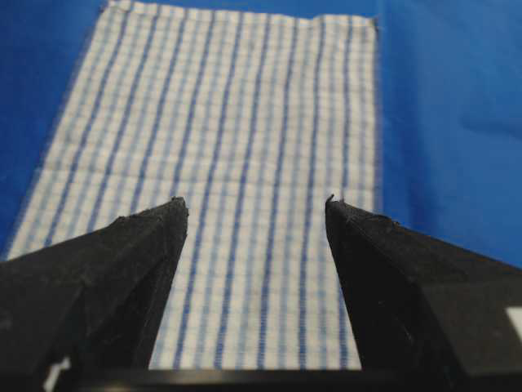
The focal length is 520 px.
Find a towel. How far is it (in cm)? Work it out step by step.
Location: (237, 156)
Opposite edges: (37, 176), (375, 200)
Size in the image = √((375 − 37)² + (200 − 176)²) = 339 px
Real size ≈ 24.7 cm
Distance from the camera = focal length × real size ÷ size in the image = 520 × 24.7 ÷ 339 = 37.9 cm
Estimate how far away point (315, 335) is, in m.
0.330
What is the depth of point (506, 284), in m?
0.090
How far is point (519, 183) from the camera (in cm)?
39.5
